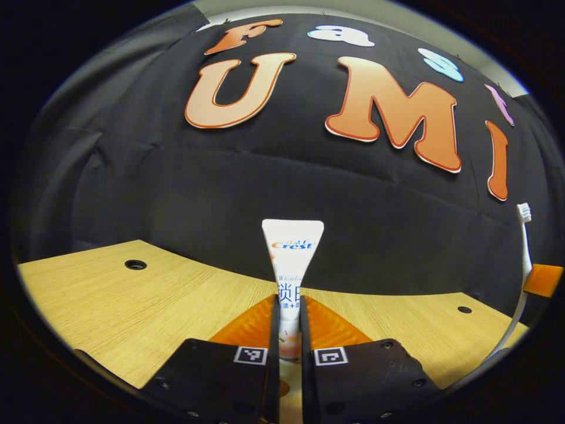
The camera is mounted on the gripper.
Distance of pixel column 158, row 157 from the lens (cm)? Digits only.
45.0
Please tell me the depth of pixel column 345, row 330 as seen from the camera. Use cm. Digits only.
7.7
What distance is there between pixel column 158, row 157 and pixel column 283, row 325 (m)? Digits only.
0.577
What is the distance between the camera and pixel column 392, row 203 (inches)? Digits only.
15.3
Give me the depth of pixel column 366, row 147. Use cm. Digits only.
37.9
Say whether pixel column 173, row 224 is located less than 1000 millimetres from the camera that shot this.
yes
